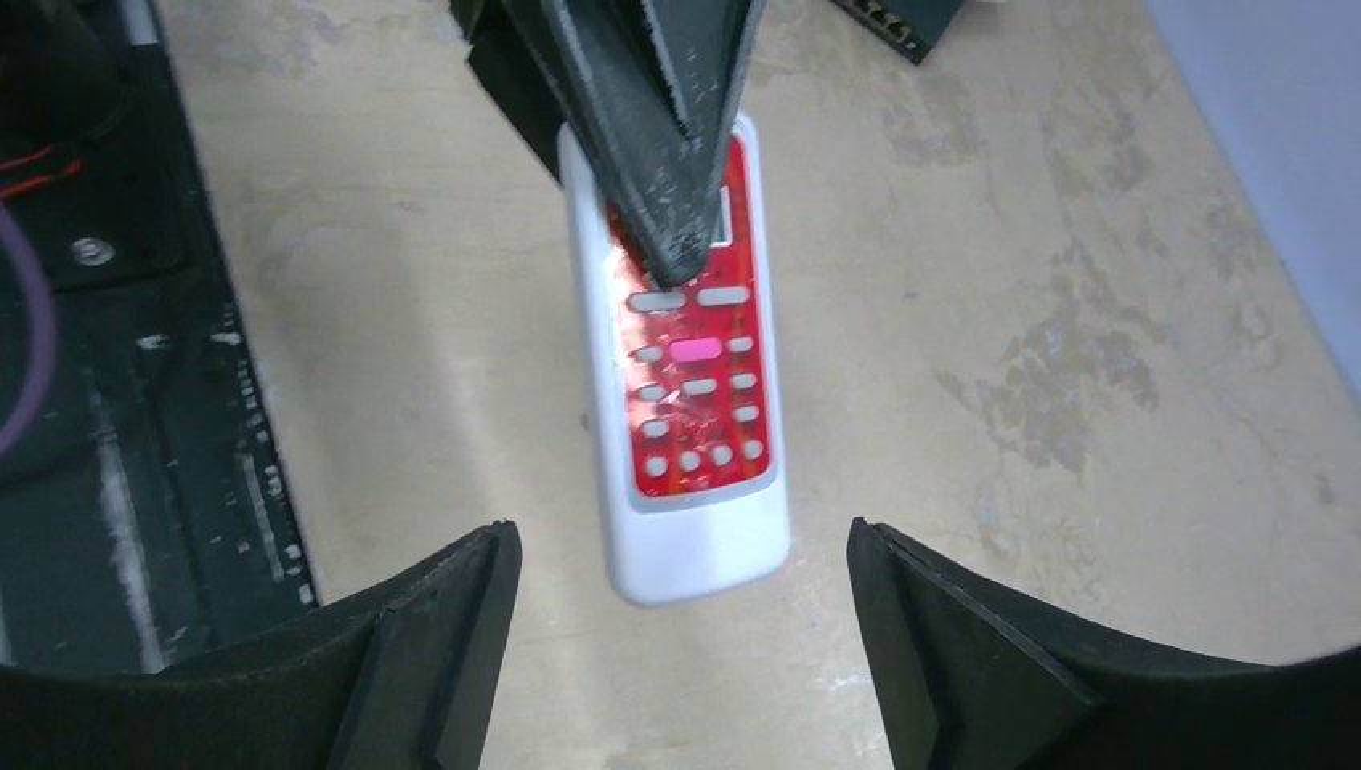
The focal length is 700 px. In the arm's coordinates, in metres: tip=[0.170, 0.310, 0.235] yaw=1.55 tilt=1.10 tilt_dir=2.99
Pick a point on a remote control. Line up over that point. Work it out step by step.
Remote control: pixel (687, 433)
Spot straight below the gripper: (653, 529)
Gap right in the picture ≈ 0.007 m
Gap up in the picture ≈ 0.024 m
Picture right, in the arm's axes = (cos(yaw), sin(yaw)) = (cos(1.55), sin(1.55)) = (0.021, 1.000)
Picture up, in the arm's axes = (-sin(yaw), cos(yaw)) = (-1.000, 0.021)
Move = gap right * picture right + gap up * picture up = 0.007 * (0.021, 1.000) + 0.024 * (-1.000, 0.021) = (-0.024, 0.008) m
Target = tip + move = (0.170, 0.310) + (-0.024, 0.008) = (0.146, 0.318) m
Length of the move = sqrt((-0.024)^2 + 0.008^2) = 0.025 m
Lined up to begin with (within 0.02 m)? 0.025 >= 0.02, so no
